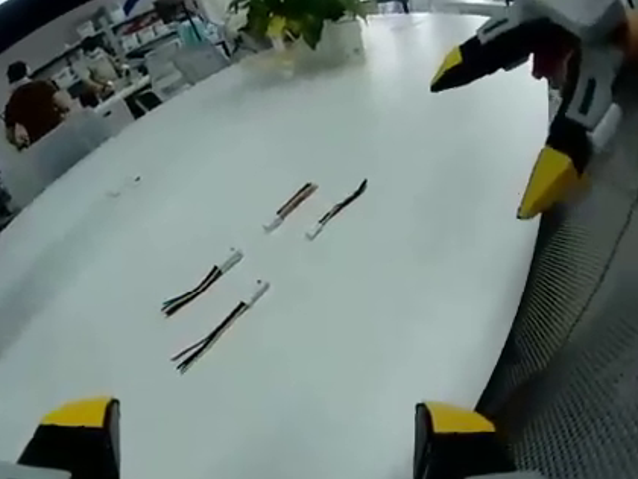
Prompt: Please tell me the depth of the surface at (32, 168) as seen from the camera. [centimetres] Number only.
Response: 75.4

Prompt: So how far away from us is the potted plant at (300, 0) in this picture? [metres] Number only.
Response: 0.596

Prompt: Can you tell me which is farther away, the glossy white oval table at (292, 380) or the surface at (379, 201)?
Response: surface at (379, 201)

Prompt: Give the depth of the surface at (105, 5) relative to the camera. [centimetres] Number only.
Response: 348.7

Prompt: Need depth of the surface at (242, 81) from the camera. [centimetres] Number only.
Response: 88.0

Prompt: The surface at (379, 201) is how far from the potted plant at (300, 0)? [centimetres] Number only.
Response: 59.9

